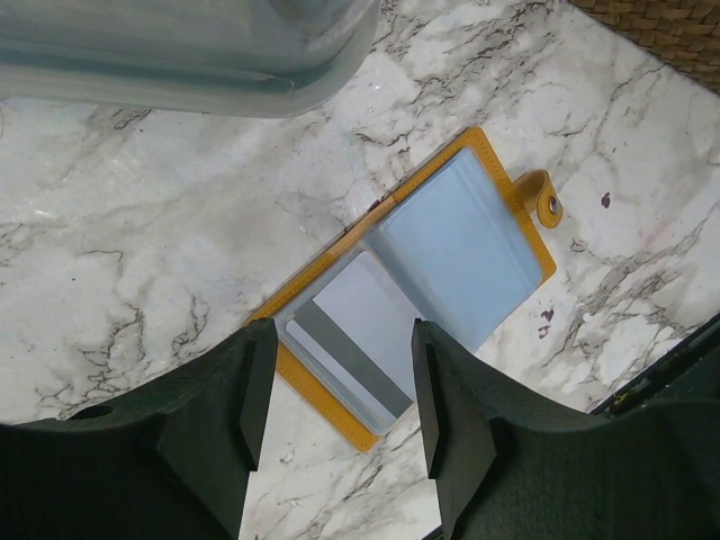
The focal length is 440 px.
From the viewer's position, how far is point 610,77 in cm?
25.1

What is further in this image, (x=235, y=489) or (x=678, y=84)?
(x=678, y=84)

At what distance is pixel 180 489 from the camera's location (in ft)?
0.248

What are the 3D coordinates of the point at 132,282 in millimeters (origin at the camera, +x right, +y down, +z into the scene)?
(-102, 3, 193)

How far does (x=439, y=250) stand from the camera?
227 millimetres

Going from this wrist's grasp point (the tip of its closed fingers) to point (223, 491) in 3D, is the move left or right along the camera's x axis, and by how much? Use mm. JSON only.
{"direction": "left", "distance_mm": 25}

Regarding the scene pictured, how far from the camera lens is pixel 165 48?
0.176m

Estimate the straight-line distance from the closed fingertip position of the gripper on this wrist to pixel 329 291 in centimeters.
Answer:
6.4

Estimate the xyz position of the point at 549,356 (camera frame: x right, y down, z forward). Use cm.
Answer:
(12.2, 5.3, 28.8)

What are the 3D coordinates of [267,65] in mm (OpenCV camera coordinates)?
(-42, -91, 190)

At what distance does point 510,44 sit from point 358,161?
0.102 meters

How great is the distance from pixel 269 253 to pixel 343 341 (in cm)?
5.6

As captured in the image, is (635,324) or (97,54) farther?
(635,324)

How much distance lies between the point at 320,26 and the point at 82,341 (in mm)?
174

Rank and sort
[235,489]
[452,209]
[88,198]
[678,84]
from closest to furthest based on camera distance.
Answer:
1. [235,489]
2. [88,198]
3. [452,209]
4. [678,84]

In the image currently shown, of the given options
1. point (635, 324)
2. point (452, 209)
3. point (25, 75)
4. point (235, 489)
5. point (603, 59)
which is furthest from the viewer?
point (635, 324)

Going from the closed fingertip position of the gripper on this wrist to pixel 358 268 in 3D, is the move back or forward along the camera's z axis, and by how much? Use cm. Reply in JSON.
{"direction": "forward", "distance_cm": 6.6}

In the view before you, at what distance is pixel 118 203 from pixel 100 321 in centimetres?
5.3

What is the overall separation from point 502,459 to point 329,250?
0.164 m

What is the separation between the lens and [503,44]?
22.5 cm

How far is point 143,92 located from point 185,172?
1.34 inches

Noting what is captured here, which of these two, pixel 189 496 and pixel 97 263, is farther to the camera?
pixel 97 263

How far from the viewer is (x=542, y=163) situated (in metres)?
0.250

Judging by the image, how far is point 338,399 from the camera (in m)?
0.231

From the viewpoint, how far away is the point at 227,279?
0.206 meters

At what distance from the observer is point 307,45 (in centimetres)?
19.4

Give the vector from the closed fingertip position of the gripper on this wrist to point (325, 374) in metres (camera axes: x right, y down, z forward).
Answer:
(-0.012, 0.031, 0.073)
